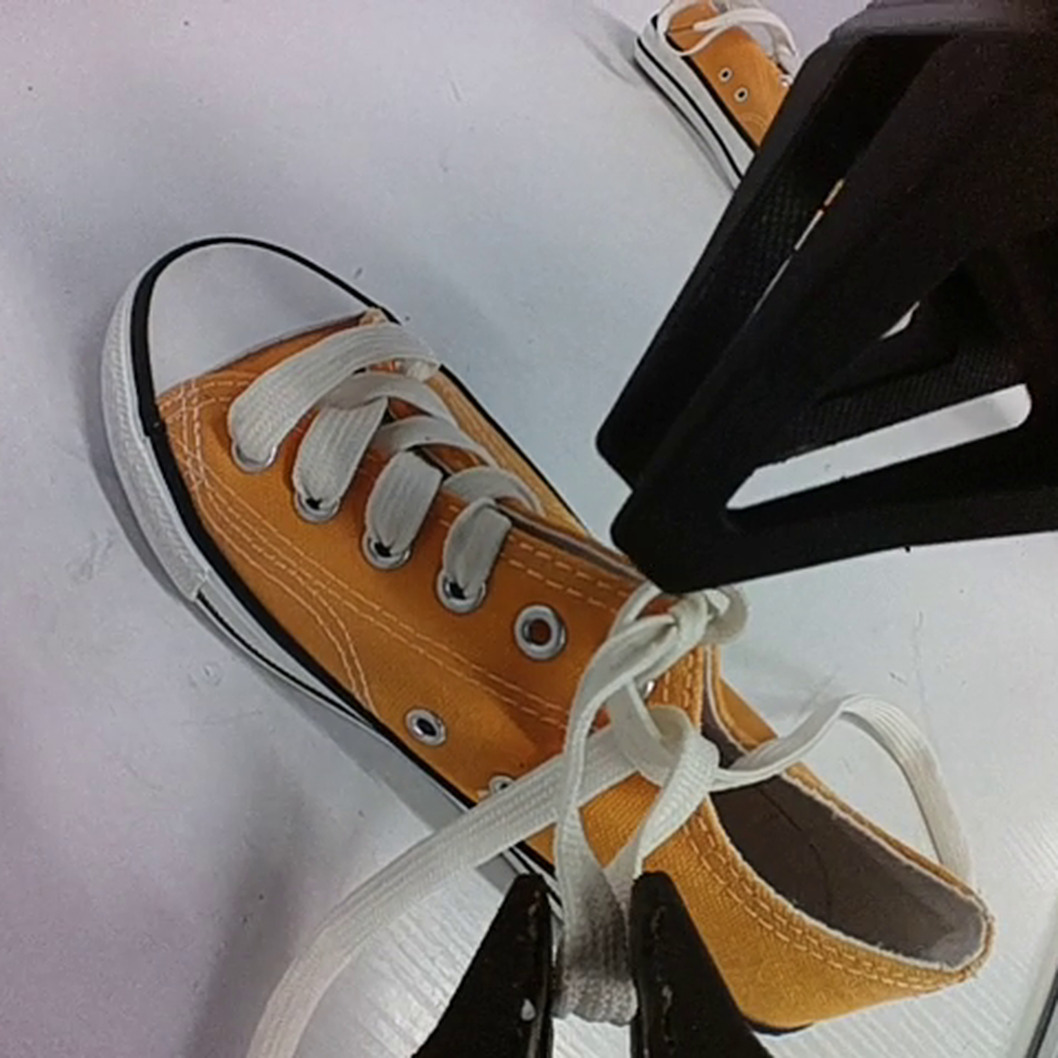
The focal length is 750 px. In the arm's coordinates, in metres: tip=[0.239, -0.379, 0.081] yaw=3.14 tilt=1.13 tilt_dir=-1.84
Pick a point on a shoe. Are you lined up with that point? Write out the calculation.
Shoe: pixel (333, 501)
Going straight down, the gripper lands at: (436, 920)
Offset right in the image ≈ -0.043 m
Offset up in the image ≈ 0.069 m
Image right, in the arm's axes = (cos(yaw), sin(yaw)) = (cos(3.14), sin(3.14)) = (-1.000, 0.002)
Image up, in the arm's axes = (-sin(yaw), cos(yaw)) = (-0.002, -1.000)
Move = offset right × image right + offset up × image up = -0.043 × (-1.000, 0.002) + 0.069 × (-0.002, -1.000) = (0.043, -0.069) m
New position = tip + move = (0.239, -0.379) + (0.043, -0.069) = (0.282, -0.448) m
Length of the move = √(0.043² + (-0.069)²) = 0.081 m
Lined up (within 0.02 m)? 0.081 ≥ 0.02, so no
